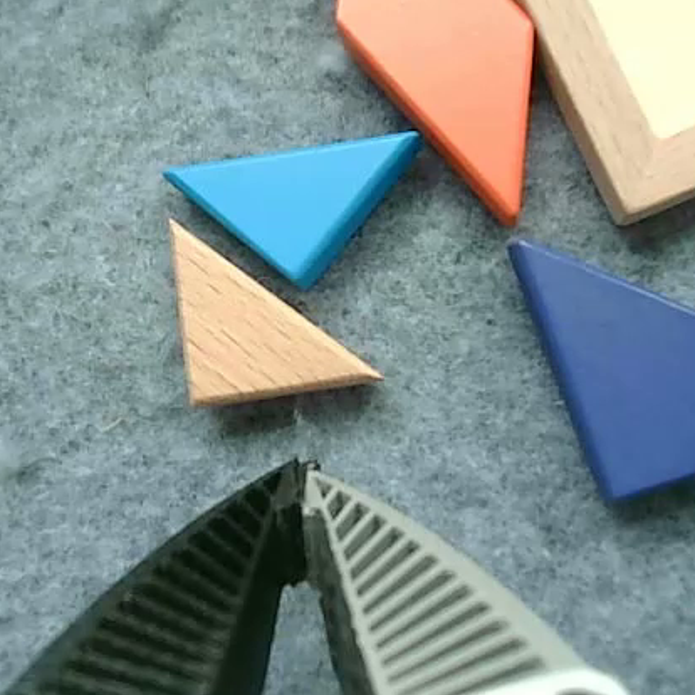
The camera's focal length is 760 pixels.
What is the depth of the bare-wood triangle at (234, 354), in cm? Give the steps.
Actual span ≈ 2.4 cm
Edges: (199, 404), (278, 295)
Span in pixels = √((278 - 199)² + (404 - 295)²) = 135 px
Distance from the camera = focal length × actual span / span in pixels = 760 × 2.4 / 135 = 13.5 cm
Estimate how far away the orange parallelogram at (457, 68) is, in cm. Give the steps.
Actual span ≈ 2.6 cm
Edges: (404, 116), (522, 11)
Span in pixels = √((522 - 404)² + (116 - 11)²) = 158 px
Distance from the camera = focal length × actual span / span in pixels = 760 × 2.6 / 158 = 12.5 cm
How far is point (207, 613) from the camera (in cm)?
9.3
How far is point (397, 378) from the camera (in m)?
0.138
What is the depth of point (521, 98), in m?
0.129
